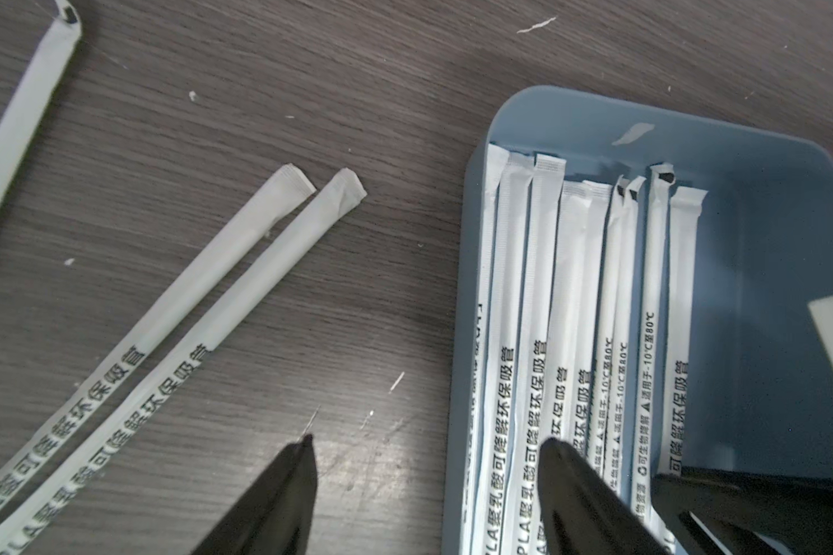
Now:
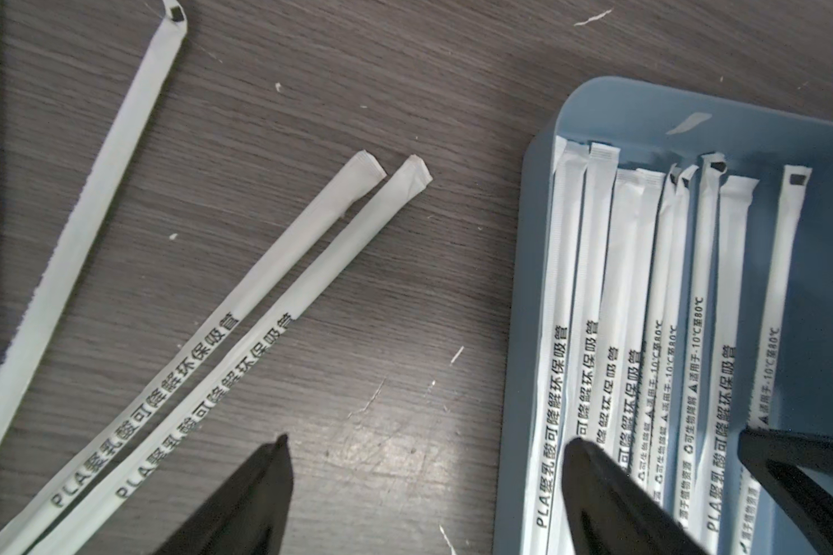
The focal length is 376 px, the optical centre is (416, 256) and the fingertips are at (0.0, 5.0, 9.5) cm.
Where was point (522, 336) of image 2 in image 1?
[465, 360]
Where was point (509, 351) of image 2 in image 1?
[453, 376]
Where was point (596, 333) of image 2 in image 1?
[545, 353]
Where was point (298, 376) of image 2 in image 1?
[218, 412]
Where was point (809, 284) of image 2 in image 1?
[760, 296]
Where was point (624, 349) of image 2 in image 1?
[574, 369]
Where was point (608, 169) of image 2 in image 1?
[554, 182]
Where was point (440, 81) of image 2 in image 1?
[374, 90]
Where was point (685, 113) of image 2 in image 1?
[628, 123]
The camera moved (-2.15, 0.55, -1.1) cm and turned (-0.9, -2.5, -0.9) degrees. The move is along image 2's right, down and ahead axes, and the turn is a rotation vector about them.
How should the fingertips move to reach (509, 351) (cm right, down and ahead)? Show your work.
Match in image 1: (453, 376)
Lens distortion: small
Corrected for the turn = (453, 376) rotated by (0.9, 2.5, 0.9) degrees = (468, 371)
Disparity in x = 468 - 509 = -41 px
Pixels from centre = 468 - 416 = 52 px
Depth = (focal length * move right - pixels from centre * move ahead) / disparity = (376 * (-2.15) - 52 * (-1.1)) / (-41) = (-808.4 - (-57.2)) / (-41) = -751.2 / (-41) = 18.3 cm
Right of the camera ≈ 4.5 cm
Down from the camera ≈ 4.4 cm
Offset = (right, down, depth) - fingertips = (4.5, 4.4, 18.3) - (0.0, 5.0, 9.5) = (4.5, -0.6, 8.8) cm
Between the fingers? no
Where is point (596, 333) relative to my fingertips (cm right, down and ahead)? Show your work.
Match in image 1: (545, 353)
Lens distortion: small
Corrected for the turn = (545, 353) rotated by (0.9, 2.5, 0.9) degrees = (562, 350)
Disparity in x = 562 - 596 = -34 px
Pixels from centre = 562 - 416 = 146 px
Depth = (focal length * move right - pixels from centre * move ahead) / disparity = (376 * (-2.15) - 146 * (-1.1)) / (-34) = (-808.4 - (-160.6)) / (-34) = -647.8 / (-34) = 19.1 cm
Right of the camera ≈ 9.1 cm
Down from the camera ≈ 3.7 cm
Offset = (right, down, depth) - fingertips = (9.1, 3.7, 19.1) - (0.0, 5.0, 9.5) = (9.1, -1.3, 9.6) cm
Between the fingers? no
